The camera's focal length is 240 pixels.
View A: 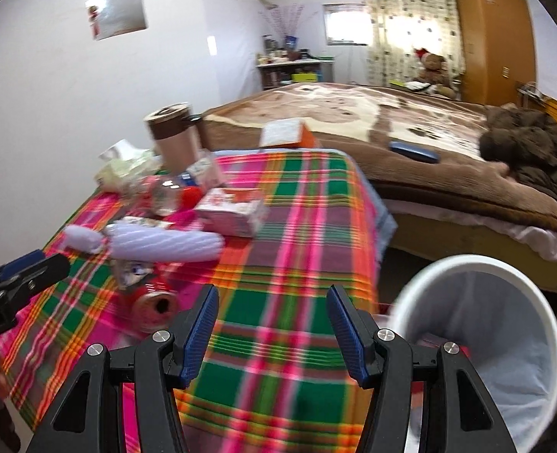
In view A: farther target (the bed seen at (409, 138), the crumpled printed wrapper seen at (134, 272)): the bed
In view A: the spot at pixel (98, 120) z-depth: 949 mm
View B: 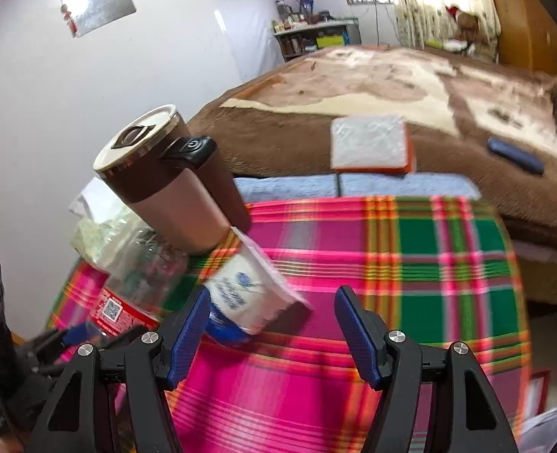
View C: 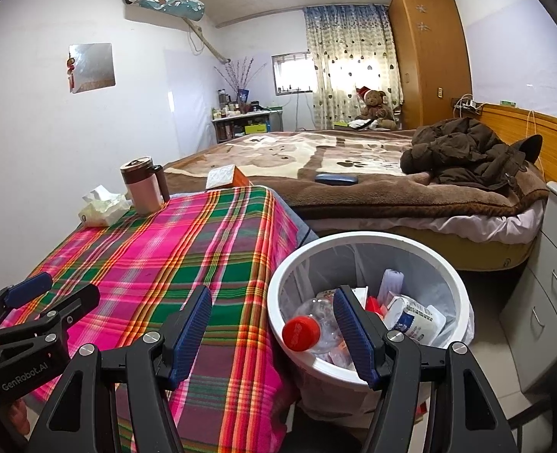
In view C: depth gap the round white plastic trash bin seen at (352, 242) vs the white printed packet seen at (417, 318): 122 mm
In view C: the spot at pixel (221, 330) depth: 215 mm
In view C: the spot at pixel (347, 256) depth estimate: 351 mm
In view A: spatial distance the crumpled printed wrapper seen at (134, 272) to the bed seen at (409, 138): 796 mm
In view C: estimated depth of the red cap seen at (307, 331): 173 mm
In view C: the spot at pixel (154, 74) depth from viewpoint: 1519 mm
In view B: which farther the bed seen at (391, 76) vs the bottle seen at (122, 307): the bed
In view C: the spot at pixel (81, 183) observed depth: 1107 mm
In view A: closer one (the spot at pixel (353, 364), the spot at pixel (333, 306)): the spot at pixel (353, 364)
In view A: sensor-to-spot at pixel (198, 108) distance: 1600 mm
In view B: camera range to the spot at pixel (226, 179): 178 mm
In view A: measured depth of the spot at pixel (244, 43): 1790 mm
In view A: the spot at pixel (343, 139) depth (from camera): 625 mm
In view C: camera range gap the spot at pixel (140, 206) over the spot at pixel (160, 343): 439 mm
